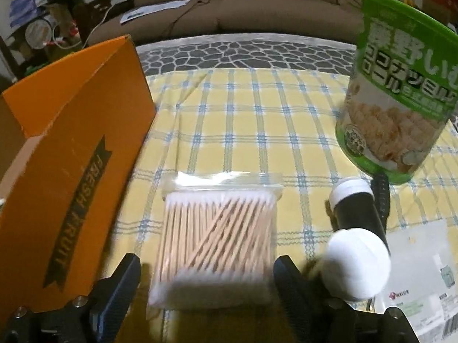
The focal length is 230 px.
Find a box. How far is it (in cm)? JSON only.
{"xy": [56, 146], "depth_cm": 9.1}
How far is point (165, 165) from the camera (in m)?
0.184
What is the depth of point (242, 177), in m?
0.171
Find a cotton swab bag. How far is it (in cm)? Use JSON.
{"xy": [217, 242], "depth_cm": 12.0}
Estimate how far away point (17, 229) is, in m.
0.067
